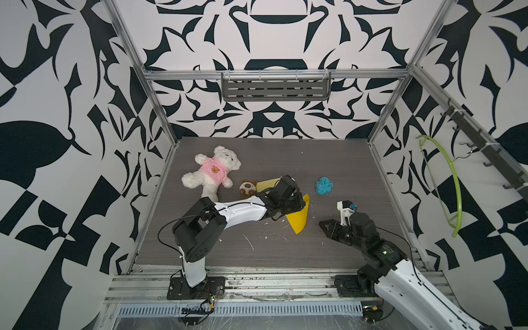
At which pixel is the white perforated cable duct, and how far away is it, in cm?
(123, 310), 71.1 cm
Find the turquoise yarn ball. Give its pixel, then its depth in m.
(323, 186), 0.999 m
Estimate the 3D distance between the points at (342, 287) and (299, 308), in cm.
16.9
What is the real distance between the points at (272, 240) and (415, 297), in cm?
49.1
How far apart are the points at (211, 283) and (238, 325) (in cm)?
16.2
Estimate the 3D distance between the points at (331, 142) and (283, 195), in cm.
68.6
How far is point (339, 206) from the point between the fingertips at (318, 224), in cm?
11.0
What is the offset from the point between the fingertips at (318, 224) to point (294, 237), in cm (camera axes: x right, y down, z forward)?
-8.6, 7.6, 6.9
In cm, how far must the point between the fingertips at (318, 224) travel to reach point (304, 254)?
14.3
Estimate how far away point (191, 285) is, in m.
0.615
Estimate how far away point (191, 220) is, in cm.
48.9
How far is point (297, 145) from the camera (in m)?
1.251
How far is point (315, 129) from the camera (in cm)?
121.3
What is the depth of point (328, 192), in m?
1.003
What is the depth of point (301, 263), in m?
0.812
